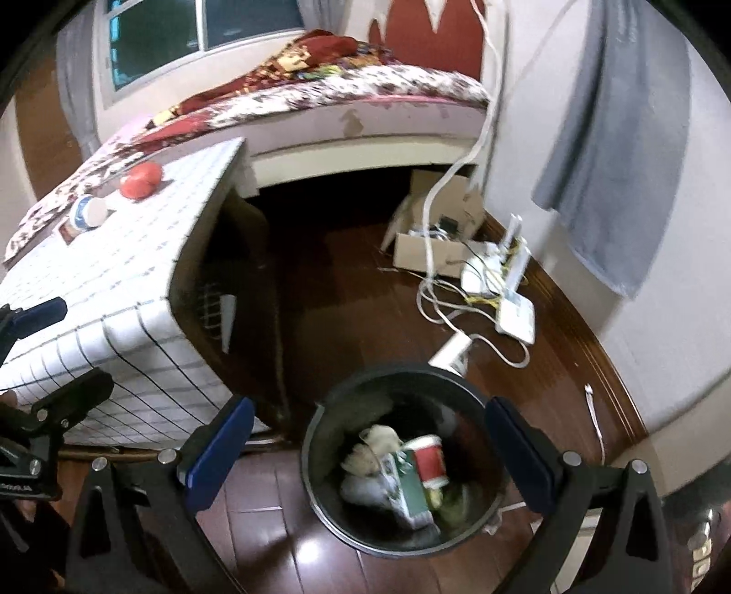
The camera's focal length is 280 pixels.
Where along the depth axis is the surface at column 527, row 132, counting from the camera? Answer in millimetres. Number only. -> 585
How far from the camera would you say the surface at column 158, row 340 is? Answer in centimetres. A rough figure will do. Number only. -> 18
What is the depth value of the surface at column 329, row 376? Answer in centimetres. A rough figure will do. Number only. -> 60
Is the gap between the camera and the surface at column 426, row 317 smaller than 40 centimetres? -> no
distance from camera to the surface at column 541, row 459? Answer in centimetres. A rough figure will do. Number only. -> 6
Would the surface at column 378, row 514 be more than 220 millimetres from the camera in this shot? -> yes
